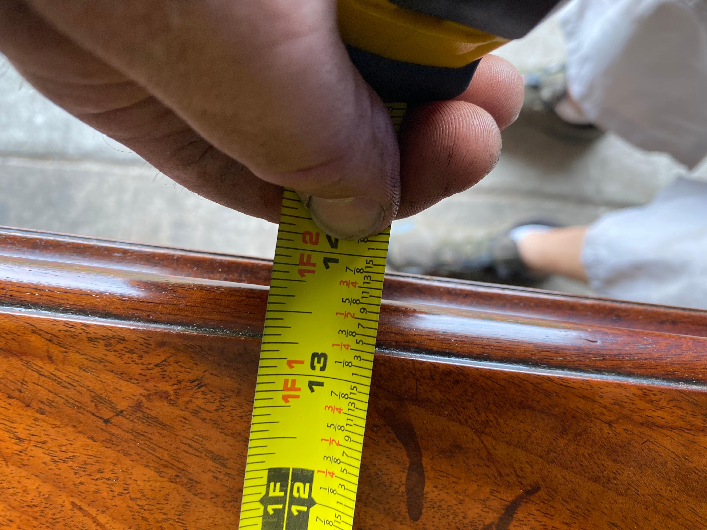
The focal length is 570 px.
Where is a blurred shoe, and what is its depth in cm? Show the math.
Location: (464, 254)
Edges: (390, 250), (546, 275)
Apparent span = sqrt((546 - 390)^2 + (275 - 250)^2) = 158 px
Real span: about 26.0 cm
Depth = focal length * real span / apparent span = 570 * 26.0 / 158 = 93.8 cm
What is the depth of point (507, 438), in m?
0.348
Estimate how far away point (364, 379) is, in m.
0.348
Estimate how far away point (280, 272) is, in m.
0.374
